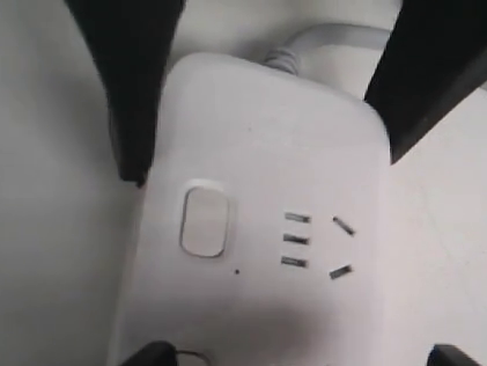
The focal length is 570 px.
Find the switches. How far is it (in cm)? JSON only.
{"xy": [204, 221], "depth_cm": 14.2}
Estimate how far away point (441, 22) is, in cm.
14.9
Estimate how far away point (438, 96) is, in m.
0.15
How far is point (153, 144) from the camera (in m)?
0.14
